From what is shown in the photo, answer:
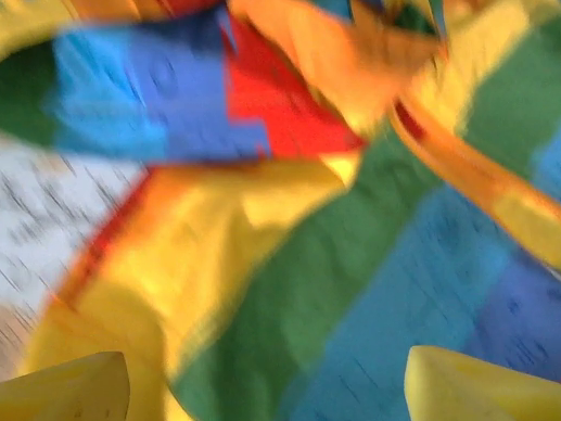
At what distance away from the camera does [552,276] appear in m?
0.231

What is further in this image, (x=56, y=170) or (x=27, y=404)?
(x=56, y=170)

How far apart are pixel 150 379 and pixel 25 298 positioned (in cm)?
6.8

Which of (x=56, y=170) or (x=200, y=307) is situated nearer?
(x=200, y=307)

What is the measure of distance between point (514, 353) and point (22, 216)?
25.1cm

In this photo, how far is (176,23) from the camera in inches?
9.16

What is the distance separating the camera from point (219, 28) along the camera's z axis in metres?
0.223

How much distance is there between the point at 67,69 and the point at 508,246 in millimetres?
259

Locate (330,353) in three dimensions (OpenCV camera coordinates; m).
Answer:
(0.023, 0.067, 0.198)

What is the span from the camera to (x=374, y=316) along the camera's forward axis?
21.1 cm

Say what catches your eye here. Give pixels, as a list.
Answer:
- orange zipper band (472, 171)

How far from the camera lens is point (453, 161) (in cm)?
26.2

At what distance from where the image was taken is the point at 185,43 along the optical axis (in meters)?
0.207

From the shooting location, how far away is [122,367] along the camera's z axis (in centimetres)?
9.0

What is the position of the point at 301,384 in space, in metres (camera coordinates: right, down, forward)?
(0.009, 0.078, 0.188)

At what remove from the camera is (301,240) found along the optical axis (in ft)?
0.721

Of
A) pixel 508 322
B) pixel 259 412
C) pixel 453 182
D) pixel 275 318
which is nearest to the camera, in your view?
pixel 259 412

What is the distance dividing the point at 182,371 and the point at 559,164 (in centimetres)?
25.1
